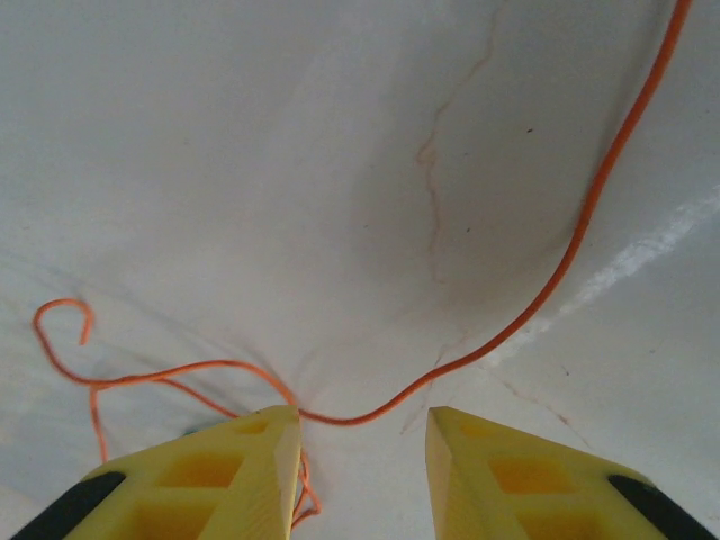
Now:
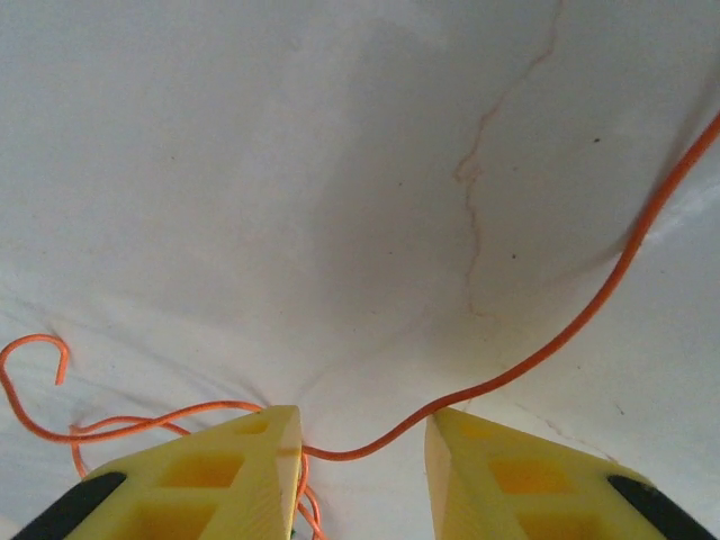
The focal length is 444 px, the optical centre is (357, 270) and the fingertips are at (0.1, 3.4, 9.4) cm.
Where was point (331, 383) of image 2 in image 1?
[327, 351]
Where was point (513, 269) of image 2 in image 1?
[470, 241]
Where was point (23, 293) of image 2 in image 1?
[51, 260]
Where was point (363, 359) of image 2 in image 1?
[353, 329]
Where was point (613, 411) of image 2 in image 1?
[560, 372]
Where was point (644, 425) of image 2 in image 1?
[587, 386]
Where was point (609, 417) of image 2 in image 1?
[557, 378]
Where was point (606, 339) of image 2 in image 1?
[553, 305]
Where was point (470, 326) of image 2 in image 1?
[435, 294]
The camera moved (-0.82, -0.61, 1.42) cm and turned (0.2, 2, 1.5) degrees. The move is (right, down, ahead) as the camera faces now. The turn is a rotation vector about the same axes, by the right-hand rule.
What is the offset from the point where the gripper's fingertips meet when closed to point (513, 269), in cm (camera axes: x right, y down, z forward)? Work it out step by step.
In image 1: (470, 241)
Lens distortion: small
With the camera's turn undone = (470, 241) rotated by (-0.2, -2, -1.5) degrees = (453, 240)
Parallax in x = 453 - 513 = -60 px
Pixels from centre = 453 - 357 = 96 px
Depth = (focal length * move right - pixels from centre * move ahead) / parallax = (444 * (-0.82) - 96 * 1.42) / (-60) = (-364.08 - 136.32) / (-60) = -500.4 / (-60) = 8.3 cm
Right of the camera = (x - centre x) * depth / focal length = (513 - 357) * 8.3 / 444 = 2.9 cm
Down from the camera = (y - centre y) * depth / focal length = (269 - 270) * 8.3 / 444 = 0.0 cm
From the fingertips = (right, down, depth) - fingertips = (2.9, 0.0, 8.3) - (0.1, 3.4, 9.4) = (2.8, -3.4, -1.1) cm
Between the fingers? no
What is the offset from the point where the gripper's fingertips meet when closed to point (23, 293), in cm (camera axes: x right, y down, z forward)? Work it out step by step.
In image 1: (51, 260)
Lens distortion: small
With the camera's turn undone = (51, 260) rotated by (-0.2, -2, -1.5) degrees = (27, 270)
Parallax in y = 270 - 293 = -23 px
Pixels from centre = 270 - 270 = 0 px
Depth = (focal length * move down - pixels from centre * move ahead) / parallax = (444 * (-0.61) - 0 * 1.42) / (-23) = (-270.84 - 0) / (-23) = -270.84 / (-23) = 11.8 cm
Right of the camera = (x - centre x) * depth / focal length = (23 - 357) * 11.8 / 444 = -8.9 cm
Down from the camera = (y - centre y) * depth / focal length = (293 - 270) * 11.8 / 444 = 0.6 cm
From the fingertips = (right, down, depth) - fingertips = (-8.9, 0.6, 11.8) - (0.1, 3.4, 9.4) = (-9.0, -2.8, 2.4) cm
Between the fingers? no
